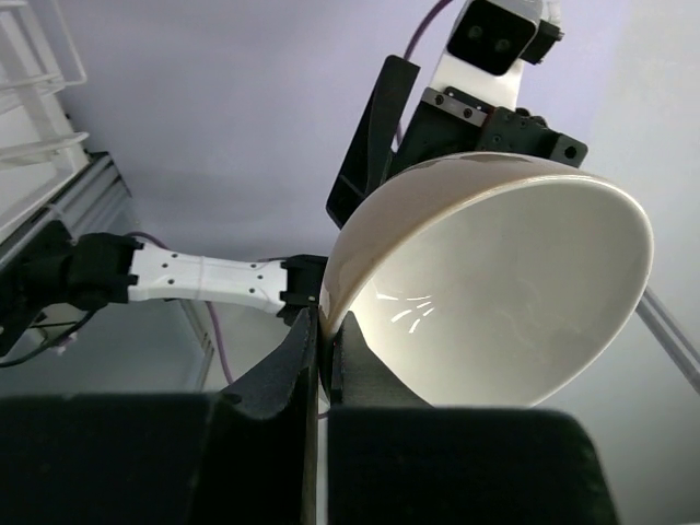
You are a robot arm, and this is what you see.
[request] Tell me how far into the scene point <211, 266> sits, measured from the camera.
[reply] 21.7 inches
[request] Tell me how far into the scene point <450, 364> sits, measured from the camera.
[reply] 7.5 inches
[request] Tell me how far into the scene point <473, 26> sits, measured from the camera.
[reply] 9.8 inches
